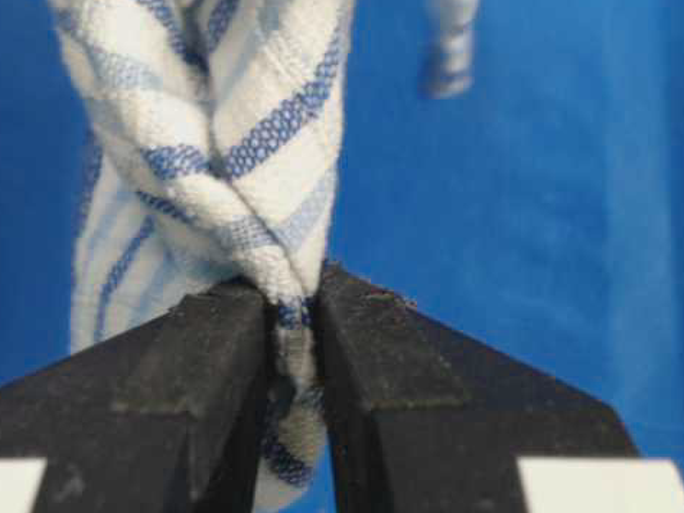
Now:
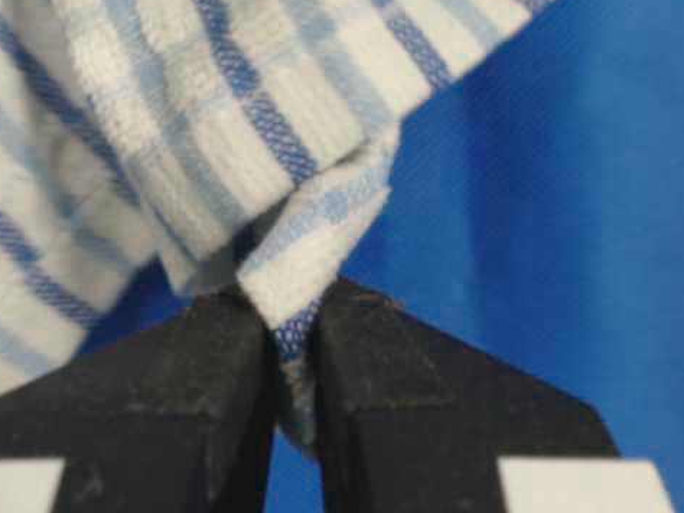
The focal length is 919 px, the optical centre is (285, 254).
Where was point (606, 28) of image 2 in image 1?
out of view
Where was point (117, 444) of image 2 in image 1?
on the gripper
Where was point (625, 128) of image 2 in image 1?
out of view
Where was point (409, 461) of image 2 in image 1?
on the gripper
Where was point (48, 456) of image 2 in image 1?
on the gripper
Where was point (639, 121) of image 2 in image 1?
out of view
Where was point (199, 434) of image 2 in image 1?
on the gripper
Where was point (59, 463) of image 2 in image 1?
on the gripper
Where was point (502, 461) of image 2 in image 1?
on the gripper
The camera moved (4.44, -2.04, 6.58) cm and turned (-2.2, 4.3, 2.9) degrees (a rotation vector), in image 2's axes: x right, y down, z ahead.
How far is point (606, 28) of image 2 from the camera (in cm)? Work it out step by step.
Match in image 1: out of view, so can't triangulate
Depth by eye ≈ 19.6 cm
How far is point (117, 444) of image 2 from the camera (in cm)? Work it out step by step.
Match in image 1: it moves with the camera, so can't triangulate
Depth by eye ≈ 8.6 cm
